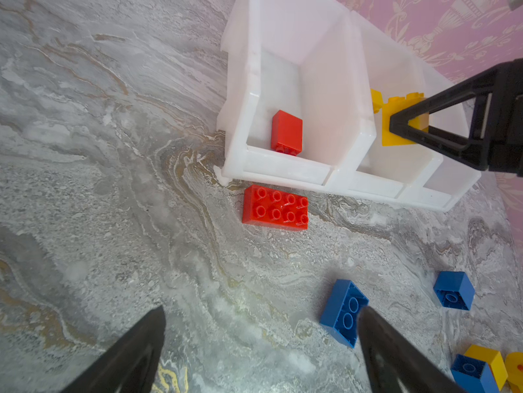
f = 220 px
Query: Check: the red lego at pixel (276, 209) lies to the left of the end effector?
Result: No.
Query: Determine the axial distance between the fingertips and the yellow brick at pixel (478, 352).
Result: Approx. 0.125m.
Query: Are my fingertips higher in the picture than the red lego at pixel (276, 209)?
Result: No.
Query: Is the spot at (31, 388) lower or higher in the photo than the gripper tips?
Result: Lower.
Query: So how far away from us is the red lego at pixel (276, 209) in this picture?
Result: Approx. 0.202m.
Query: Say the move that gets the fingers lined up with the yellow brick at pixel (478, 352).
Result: Right by 0.321m, then down by 0.253m.
